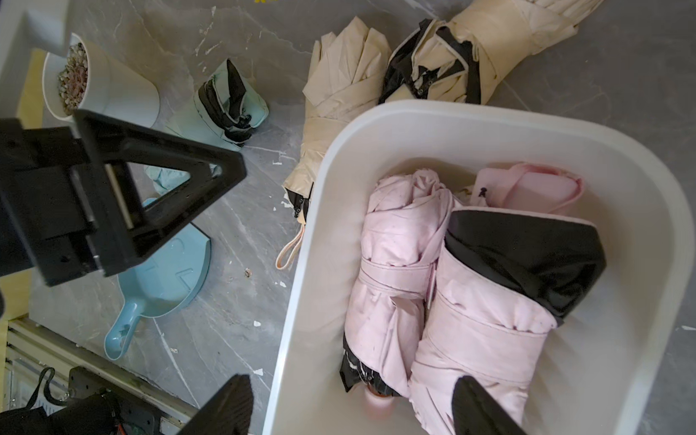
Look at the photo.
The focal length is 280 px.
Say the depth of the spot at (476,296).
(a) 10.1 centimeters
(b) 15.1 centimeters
(b)
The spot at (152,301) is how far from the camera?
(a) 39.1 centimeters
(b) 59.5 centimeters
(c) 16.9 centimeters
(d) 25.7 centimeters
(a)
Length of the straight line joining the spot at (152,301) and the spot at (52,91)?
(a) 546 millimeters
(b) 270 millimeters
(b)
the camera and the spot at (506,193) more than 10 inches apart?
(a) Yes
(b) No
(b)
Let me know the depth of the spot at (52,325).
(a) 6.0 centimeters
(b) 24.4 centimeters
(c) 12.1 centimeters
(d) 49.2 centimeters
(d)
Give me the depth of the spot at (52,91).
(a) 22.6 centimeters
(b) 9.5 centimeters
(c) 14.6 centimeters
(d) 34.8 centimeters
(d)
